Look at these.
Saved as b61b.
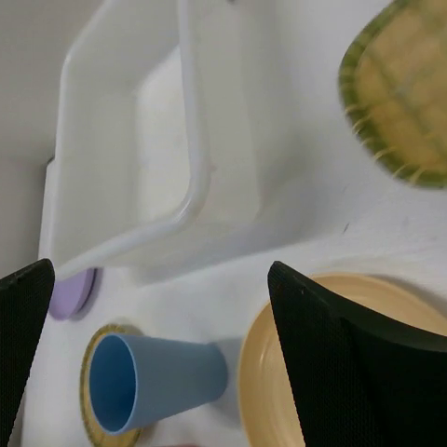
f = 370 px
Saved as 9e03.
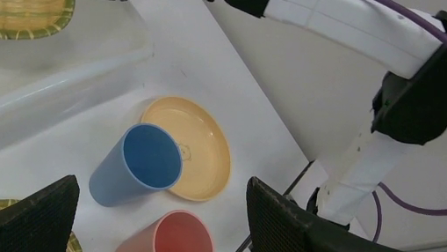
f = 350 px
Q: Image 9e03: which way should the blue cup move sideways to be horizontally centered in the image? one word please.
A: right
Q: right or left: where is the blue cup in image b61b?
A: left
